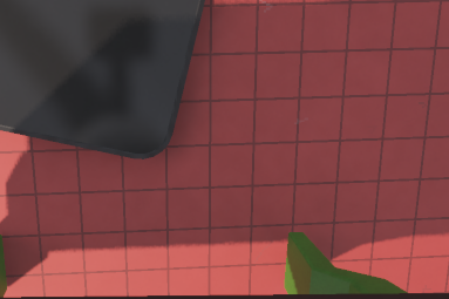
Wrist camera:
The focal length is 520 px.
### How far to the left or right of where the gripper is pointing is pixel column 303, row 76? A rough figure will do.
right: 2 inches

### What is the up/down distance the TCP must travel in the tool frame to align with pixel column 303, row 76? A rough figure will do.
up: 2 inches

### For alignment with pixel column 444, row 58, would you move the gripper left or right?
right

